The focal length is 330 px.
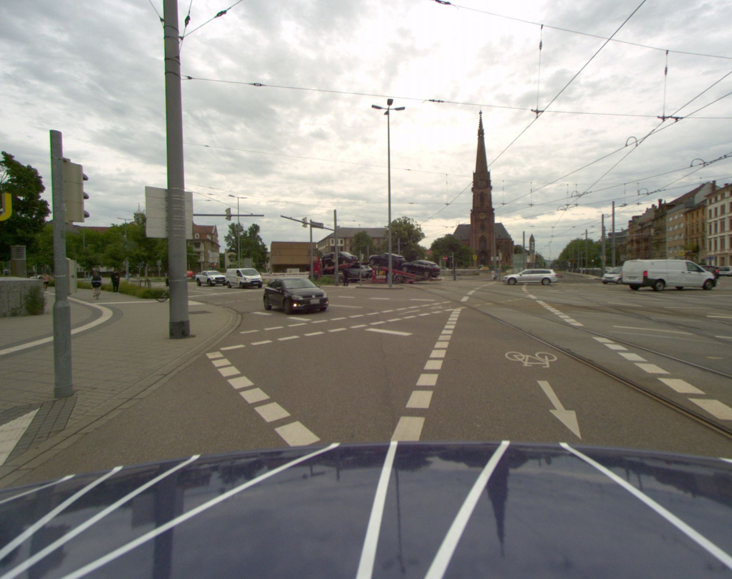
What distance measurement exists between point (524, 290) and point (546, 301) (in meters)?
7.82

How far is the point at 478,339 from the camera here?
7448 millimetres

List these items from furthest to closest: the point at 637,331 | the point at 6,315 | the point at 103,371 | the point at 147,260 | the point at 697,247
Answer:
the point at 697,247, the point at 147,260, the point at 6,315, the point at 637,331, the point at 103,371

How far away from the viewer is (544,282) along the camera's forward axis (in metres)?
27.5

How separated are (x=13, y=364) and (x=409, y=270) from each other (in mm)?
30575

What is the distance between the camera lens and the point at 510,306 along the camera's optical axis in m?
13.1

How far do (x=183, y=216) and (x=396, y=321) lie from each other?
6.64m

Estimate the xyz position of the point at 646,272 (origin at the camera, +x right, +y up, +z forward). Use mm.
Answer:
(16311, 966, 17749)

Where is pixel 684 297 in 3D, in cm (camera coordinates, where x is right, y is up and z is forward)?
(1594, -41, 1514)

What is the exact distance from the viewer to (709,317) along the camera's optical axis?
9.26m

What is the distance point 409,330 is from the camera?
9018mm

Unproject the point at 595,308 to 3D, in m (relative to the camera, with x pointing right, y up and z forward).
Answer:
(8.77, -0.72, 11.90)

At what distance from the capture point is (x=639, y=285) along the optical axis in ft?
58.6

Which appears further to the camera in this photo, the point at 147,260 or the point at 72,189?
the point at 147,260

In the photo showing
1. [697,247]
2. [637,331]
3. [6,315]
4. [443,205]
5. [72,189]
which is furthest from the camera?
[697,247]

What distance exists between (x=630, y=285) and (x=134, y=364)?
2317cm

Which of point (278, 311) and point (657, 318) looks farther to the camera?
point (278, 311)

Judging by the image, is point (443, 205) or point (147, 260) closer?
point (443, 205)

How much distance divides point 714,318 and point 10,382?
16.2m

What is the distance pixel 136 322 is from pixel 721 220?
308 feet

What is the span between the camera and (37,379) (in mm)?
5983

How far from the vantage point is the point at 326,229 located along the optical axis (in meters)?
30.8

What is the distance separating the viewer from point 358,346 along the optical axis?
24.7 feet
